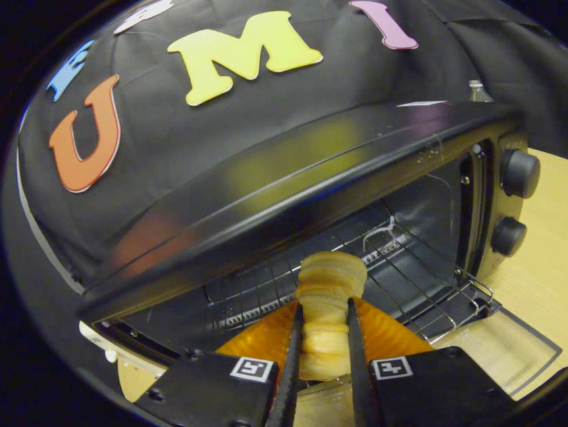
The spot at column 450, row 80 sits 42.8 centimeters from the camera.
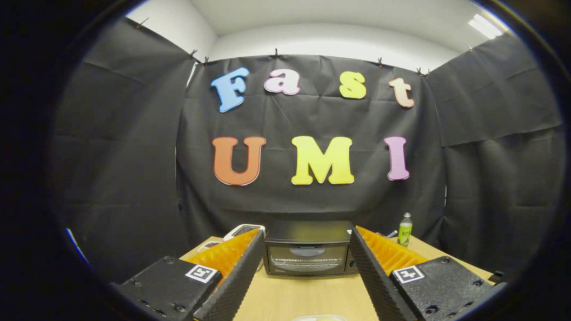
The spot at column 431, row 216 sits 77.1 centimeters from the camera.
